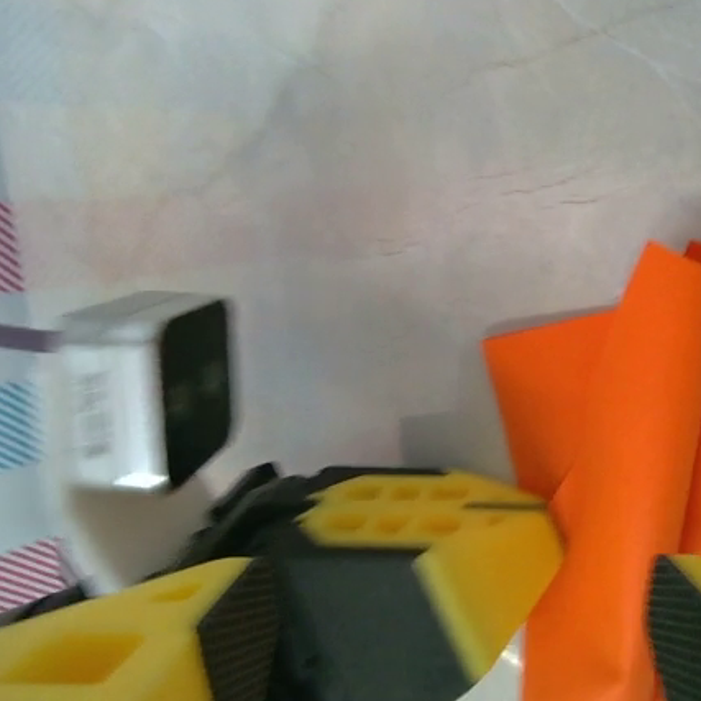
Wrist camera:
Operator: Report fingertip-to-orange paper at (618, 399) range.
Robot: 6.6 cm.
